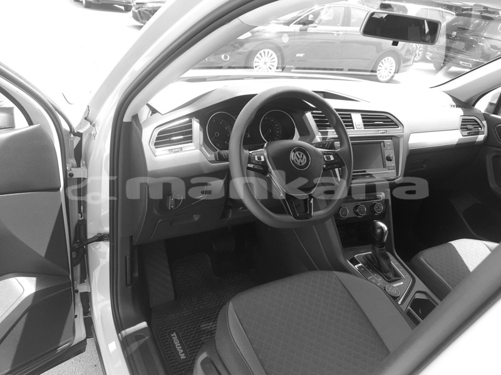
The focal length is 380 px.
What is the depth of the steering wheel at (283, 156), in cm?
100.8
